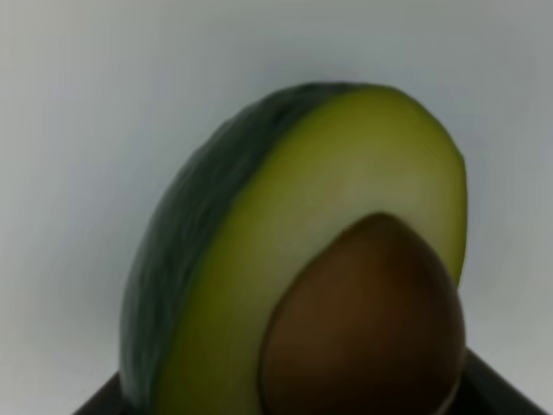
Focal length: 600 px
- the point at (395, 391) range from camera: 9.1 centimeters
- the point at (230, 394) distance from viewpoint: 9.1 centimeters
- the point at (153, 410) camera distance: 8.6 centimeters
